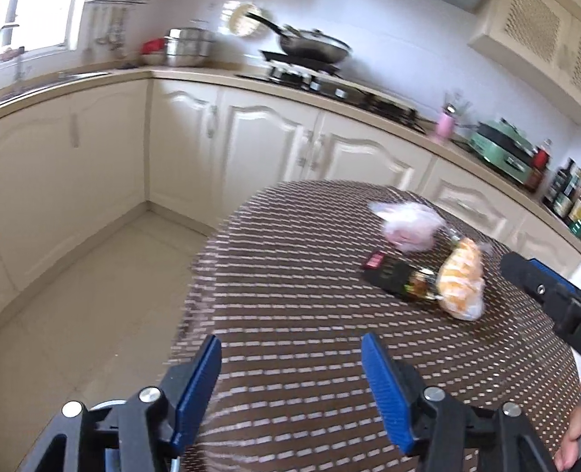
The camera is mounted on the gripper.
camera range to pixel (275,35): 1.274 m
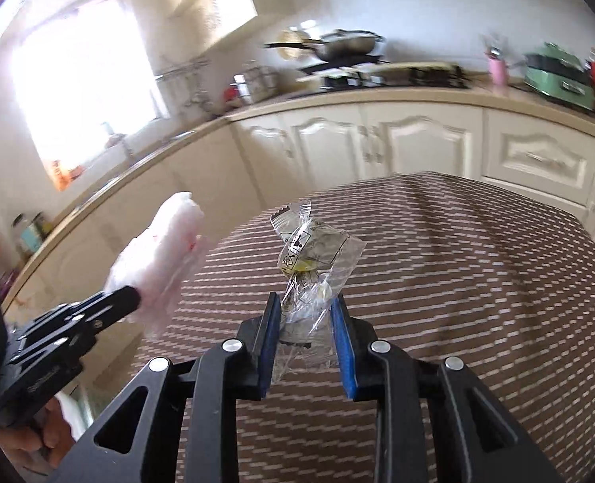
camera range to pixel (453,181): 0.297 m
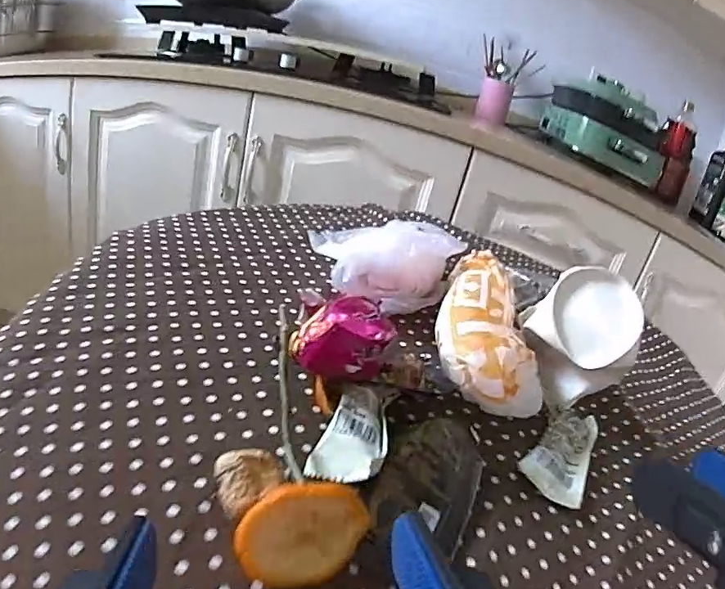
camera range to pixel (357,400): 0.208 m
